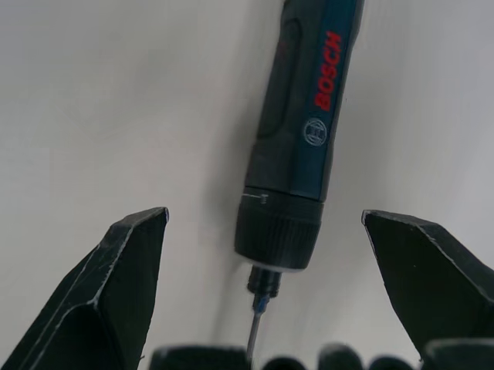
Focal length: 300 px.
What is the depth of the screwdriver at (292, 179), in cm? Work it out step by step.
True size: about 3.3 cm
Endpoints: (247, 170), (327, 187)
Apparent size = sqrt((327 - 247)^2 + (187 - 170)^2) = 82 px
Distance from the camera = focal length * true size / apparent size = 300 * 3.3 / 82 = 12.1 cm
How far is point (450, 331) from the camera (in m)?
0.065
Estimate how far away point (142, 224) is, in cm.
7.9
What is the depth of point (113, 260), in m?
0.065
